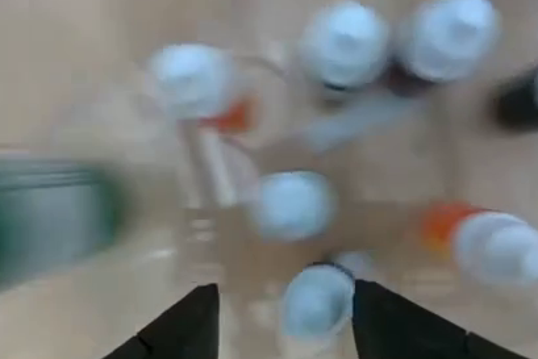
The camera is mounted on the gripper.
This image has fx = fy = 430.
Question: What's the distance from the claw tips to the small white-capped bottle near 317,300? Give it in mm. No need to be exact. Say it as you would aloud.
Answer: sixteen millimetres

